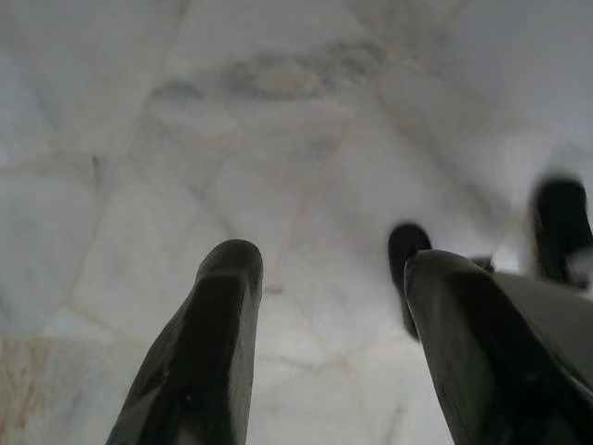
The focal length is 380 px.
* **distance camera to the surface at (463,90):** 0.614 m
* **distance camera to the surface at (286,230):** 0.665 m
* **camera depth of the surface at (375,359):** 0.670 m
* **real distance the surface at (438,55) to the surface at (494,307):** 0.648 m
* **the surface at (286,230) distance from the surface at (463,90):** 0.374 m
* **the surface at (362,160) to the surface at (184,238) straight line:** 0.345 m
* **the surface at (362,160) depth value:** 0.640 m
